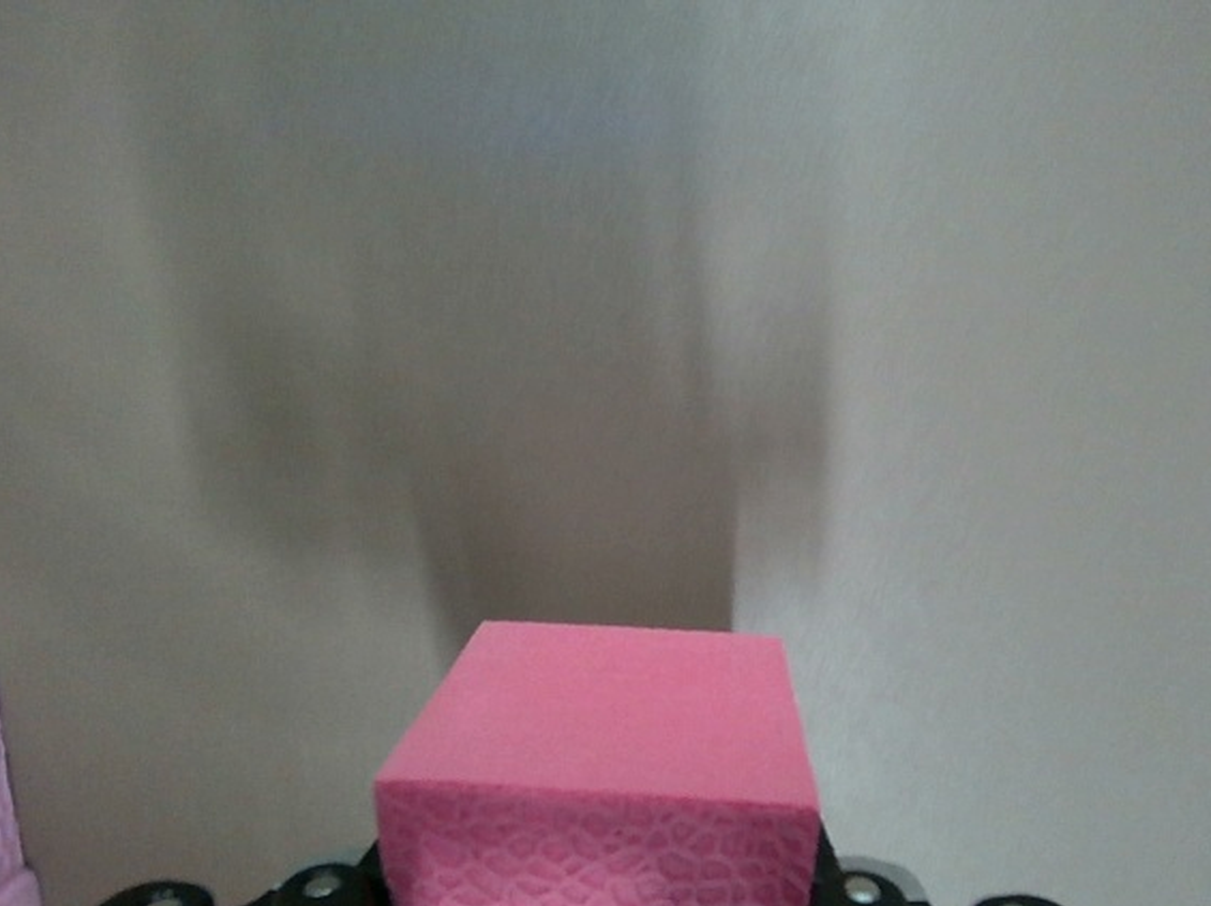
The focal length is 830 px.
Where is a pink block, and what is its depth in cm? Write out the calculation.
Location: (599, 808)
Opposite edges: (380, 825), (817, 825)
Apparent span = 817 − 380 = 437 px
Physical span ≈ 5.9 cm
Distance from the camera = focal length × physical span / apparent span = 830 × 5.9 / 437 = 11.2 cm
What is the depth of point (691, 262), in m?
0.182
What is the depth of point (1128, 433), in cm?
19.2
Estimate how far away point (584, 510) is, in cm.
19.5
